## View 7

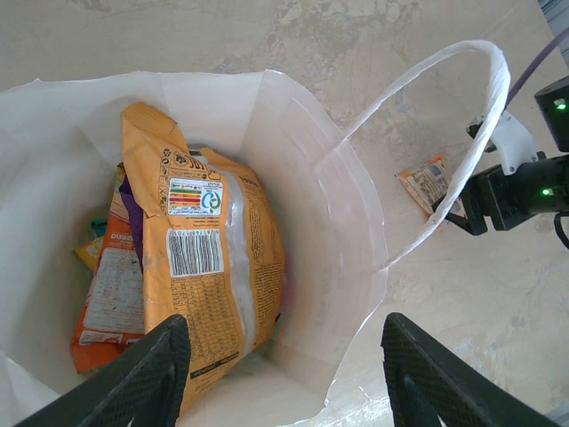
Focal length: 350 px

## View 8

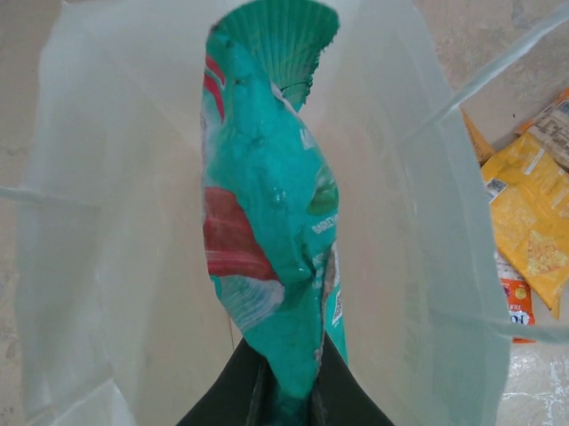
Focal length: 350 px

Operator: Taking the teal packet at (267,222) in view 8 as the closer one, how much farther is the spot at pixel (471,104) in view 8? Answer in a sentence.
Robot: The gap is 32.4 cm.
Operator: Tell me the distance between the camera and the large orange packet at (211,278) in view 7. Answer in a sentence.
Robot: The camera is 22.4 cm from the large orange packet at (211,278) in view 7.
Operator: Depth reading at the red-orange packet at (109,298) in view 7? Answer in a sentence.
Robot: The red-orange packet at (109,298) in view 7 sits about 26.1 cm away.
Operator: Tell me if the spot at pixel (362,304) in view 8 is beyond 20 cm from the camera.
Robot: Yes
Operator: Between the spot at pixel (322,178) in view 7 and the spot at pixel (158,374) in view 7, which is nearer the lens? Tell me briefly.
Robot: Closer: the spot at pixel (158,374) in view 7
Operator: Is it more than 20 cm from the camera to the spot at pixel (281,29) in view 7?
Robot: Yes
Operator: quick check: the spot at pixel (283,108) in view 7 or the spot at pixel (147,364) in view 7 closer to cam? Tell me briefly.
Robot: The spot at pixel (147,364) in view 7, it seems.
